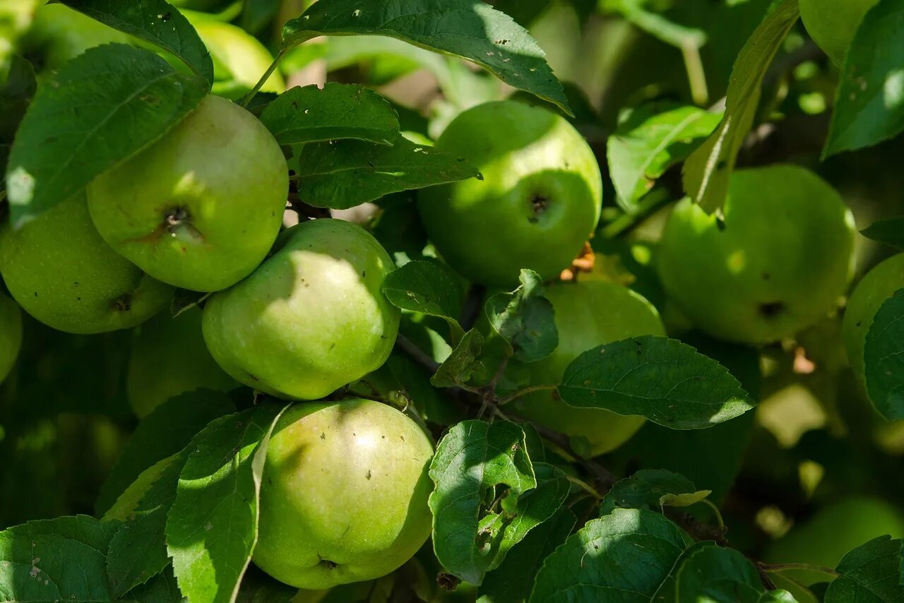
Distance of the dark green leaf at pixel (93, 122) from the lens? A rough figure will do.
About 46 centimetres.

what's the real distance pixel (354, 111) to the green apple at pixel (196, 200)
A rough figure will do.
About 8 centimetres.

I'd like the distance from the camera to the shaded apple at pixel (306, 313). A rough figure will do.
About 51 centimetres.

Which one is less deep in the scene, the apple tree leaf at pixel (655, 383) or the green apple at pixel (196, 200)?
The green apple.

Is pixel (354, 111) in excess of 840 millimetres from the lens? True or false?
False.

